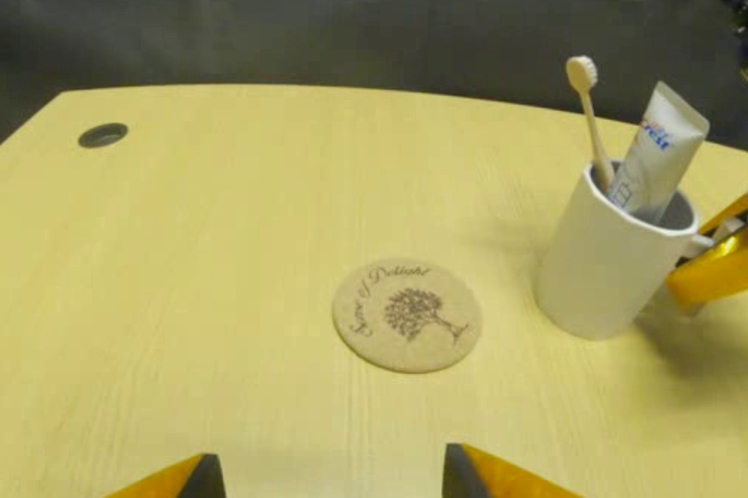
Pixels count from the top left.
Prompt: Please work out how wide the round coaster is.
Response: My estimate is 3.8 in.

Prompt: camera to the white cup distance pls
Response: 9.6 in from the camera.

Prompt: Measure how far the toothpaste tube at 667,138 and the white cup at 608,262 are from each other.
Response: Best guess: 3.6 in.

Prompt: the toothpaste tube vs the round coaster, which is further away
Response: The round coaster is the farther one.

